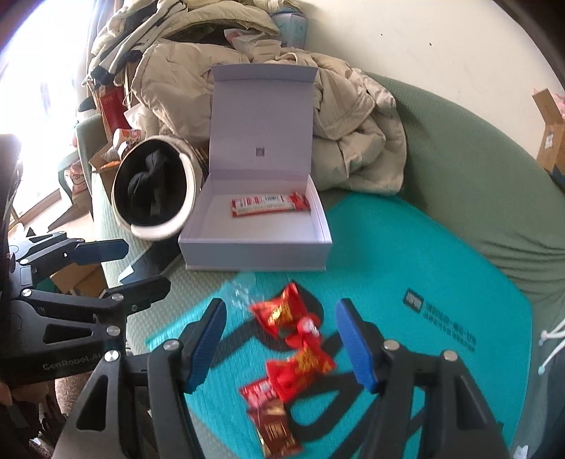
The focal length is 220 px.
Along the camera's viewing axis, the teal bag at (441, 282) is 323 millimetres out.
The picture puts the white box at (254, 249) at a depth of 292 millimetres.
Pixel (156, 284) appears at a camera distance of 125 millimetres.
The distance of the teal bag at (441, 282) from the white box at (254, 249) is about 347 millimetres.
